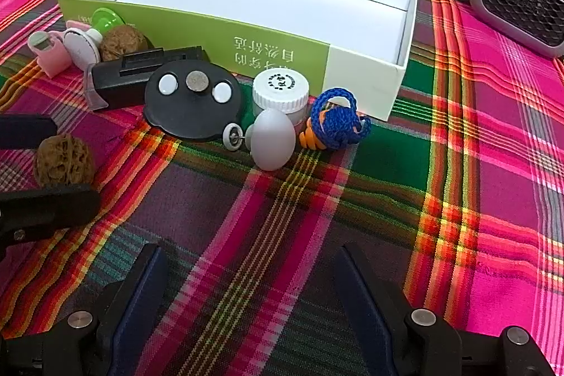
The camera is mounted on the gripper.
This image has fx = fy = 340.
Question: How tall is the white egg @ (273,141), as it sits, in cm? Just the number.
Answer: 2.4

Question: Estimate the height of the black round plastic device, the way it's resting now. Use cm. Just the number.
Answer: 2.6

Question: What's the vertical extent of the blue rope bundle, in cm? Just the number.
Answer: 2.6

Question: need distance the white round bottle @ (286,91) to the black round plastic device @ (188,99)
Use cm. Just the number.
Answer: 4.6

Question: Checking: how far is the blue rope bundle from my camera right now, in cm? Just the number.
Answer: 14.3

